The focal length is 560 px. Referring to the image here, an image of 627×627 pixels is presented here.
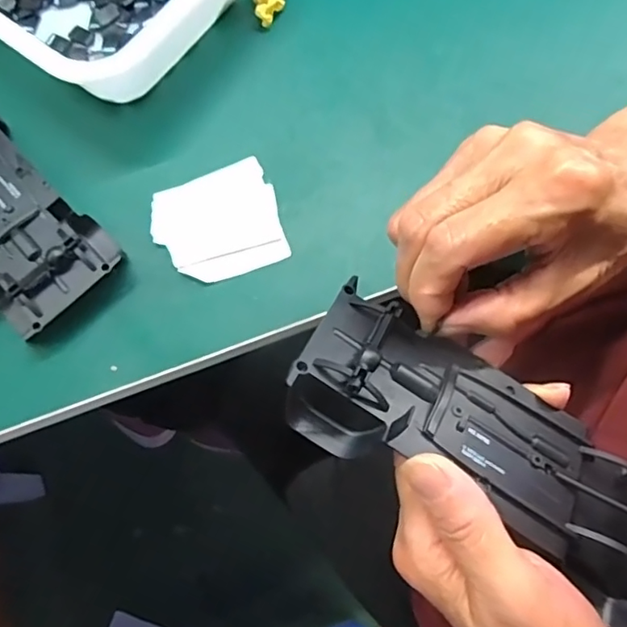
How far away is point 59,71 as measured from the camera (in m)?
0.318

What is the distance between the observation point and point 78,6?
1.298ft

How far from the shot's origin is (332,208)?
0.364m

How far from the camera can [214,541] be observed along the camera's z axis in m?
0.982

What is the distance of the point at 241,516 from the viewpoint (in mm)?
983

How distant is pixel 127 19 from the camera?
0.391 m

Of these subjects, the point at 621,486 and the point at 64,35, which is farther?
the point at 64,35

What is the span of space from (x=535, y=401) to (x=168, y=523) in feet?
2.882

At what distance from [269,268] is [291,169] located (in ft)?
0.226

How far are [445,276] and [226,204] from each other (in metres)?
0.178

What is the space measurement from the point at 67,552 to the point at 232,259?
839 mm

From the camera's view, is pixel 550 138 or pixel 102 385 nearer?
pixel 550 138

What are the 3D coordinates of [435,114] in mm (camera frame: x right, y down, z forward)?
(80, -131, 382)

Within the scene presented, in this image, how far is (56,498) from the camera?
957 millimetres

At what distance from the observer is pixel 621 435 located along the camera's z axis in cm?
29.5

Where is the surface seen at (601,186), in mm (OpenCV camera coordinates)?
(105, -46, 211)

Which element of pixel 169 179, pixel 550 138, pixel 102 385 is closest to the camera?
pixel 550 138

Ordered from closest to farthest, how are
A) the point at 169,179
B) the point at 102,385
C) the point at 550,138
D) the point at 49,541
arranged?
the point at 550,138, the point at 102,385, the point at 169,179, the point at 49,541

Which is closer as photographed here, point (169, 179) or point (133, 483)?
point (169, 179)

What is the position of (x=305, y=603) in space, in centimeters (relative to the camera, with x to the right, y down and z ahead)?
(-1.4, 50.7, 94.8)

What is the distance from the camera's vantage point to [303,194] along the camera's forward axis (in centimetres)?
36.5

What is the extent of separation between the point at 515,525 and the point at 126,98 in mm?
344

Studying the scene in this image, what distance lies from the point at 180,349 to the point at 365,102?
8.03 inches
